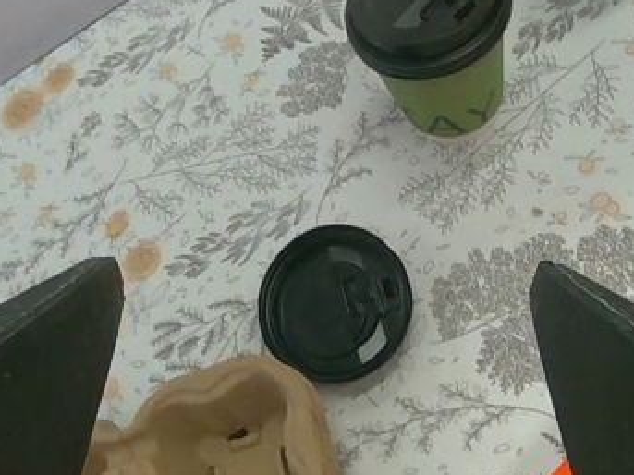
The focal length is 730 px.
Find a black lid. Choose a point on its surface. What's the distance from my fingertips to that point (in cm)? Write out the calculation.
Where the fingertips would meet: at (326, 279), depth ≈ 14.9 cm
Black lid: at (337, 294), depth ≈ 43.7 cm
Ahead = object depth - fingertip depth = 43.7 - 14.9 = 28.8 cm
Right of the fingertips ≈ 0.4 cm
Down from the fingertips ≈ 4.4 cm
Distance = √(ahead² + right² + down²) = √(28.8² + 0.4² + 4.4²) = 29.1 cm
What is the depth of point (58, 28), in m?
0.634
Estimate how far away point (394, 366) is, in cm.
42.4
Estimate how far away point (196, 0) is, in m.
0.602
